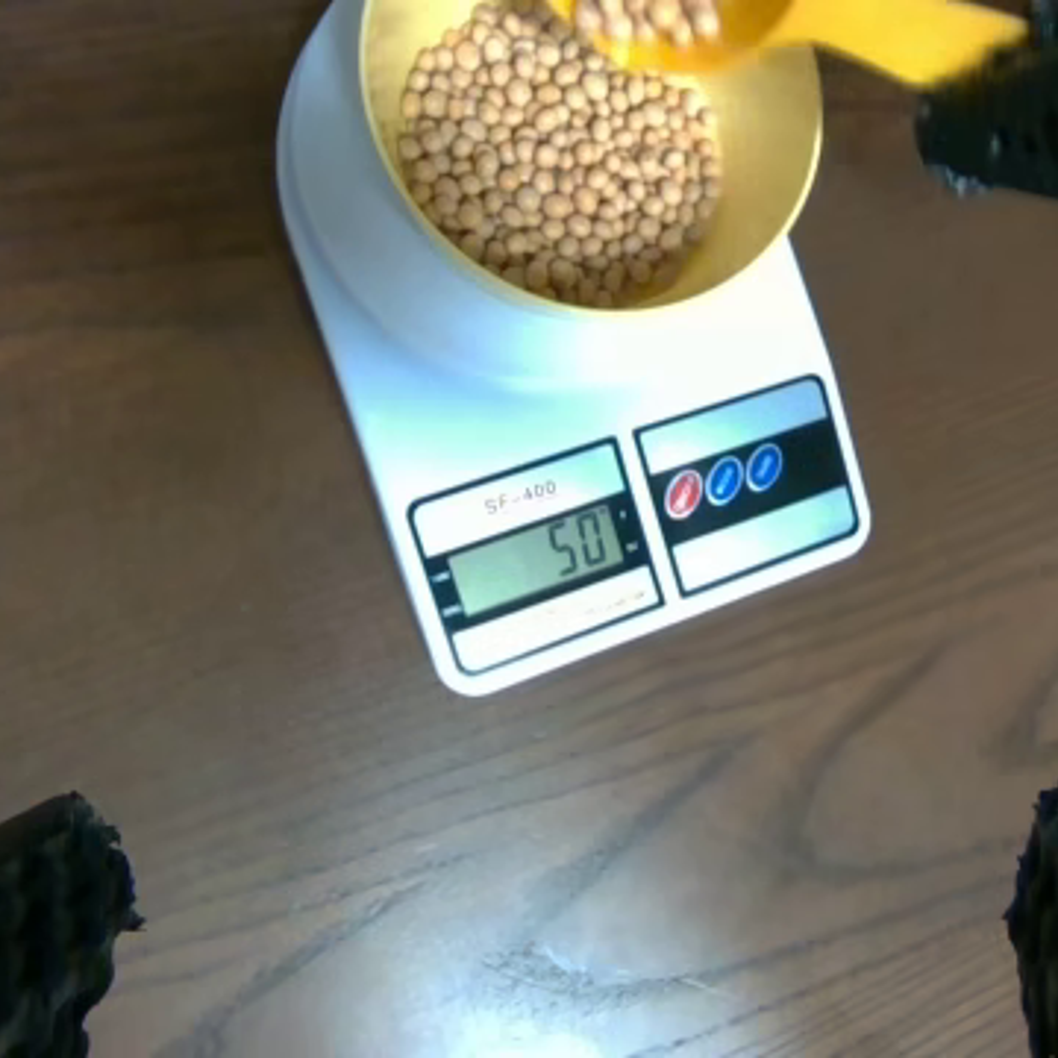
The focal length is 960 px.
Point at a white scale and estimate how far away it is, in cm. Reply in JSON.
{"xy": [612, 459], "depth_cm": 29.4}
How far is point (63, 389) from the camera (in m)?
0.28
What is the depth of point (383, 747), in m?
0.29
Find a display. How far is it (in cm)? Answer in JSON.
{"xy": [565, 548], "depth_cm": 29.3}
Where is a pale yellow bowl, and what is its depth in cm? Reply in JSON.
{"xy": [762, 92], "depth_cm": 26.5}
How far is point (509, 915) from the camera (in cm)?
29.8
